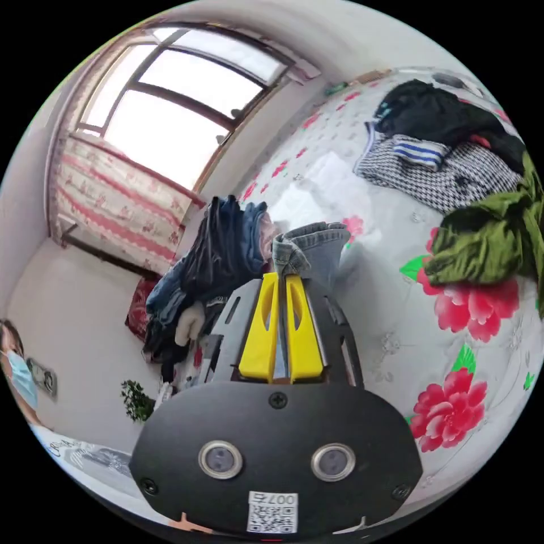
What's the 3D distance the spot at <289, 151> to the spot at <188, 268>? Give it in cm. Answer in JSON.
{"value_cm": 87.5}

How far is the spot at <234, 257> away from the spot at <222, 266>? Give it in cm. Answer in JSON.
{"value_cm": 5.8}

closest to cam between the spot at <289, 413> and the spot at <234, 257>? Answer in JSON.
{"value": "spot at <289, 413>"}

